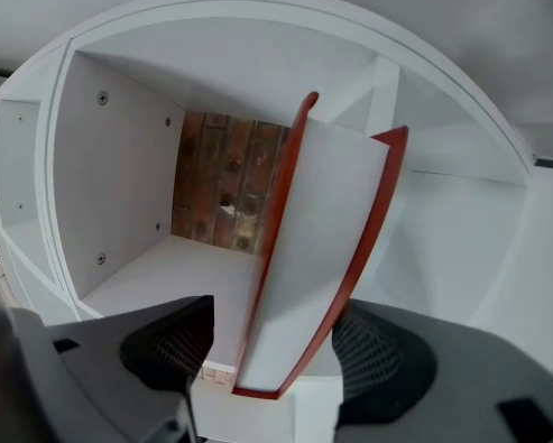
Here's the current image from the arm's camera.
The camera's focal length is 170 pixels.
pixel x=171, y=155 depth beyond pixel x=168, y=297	8.2cm
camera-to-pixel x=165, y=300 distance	17.6cm
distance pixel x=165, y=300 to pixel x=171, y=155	24.2cm
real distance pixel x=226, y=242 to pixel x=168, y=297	24.1cm
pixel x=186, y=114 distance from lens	31.8cm
